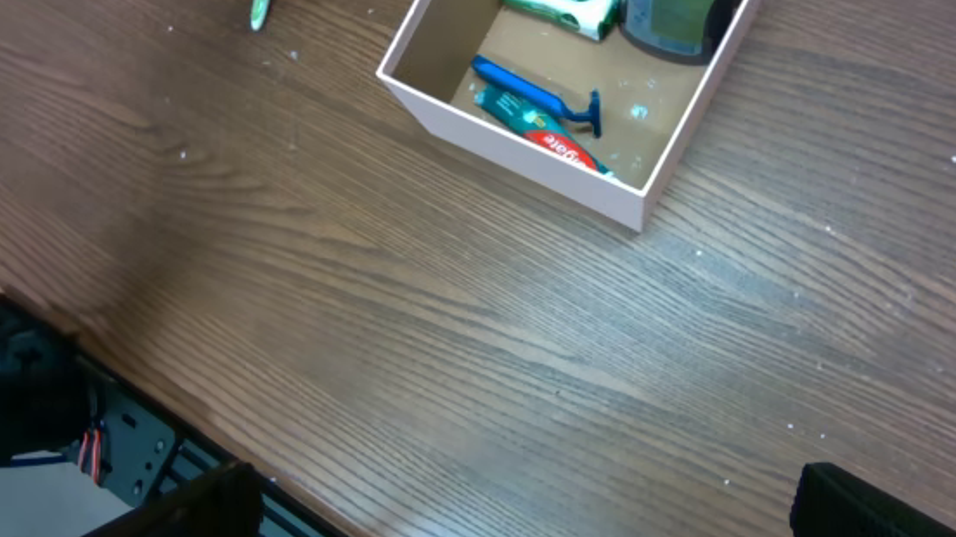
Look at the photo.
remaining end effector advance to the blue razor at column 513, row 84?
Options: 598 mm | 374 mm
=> 374 mm
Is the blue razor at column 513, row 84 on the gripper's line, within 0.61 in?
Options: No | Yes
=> No
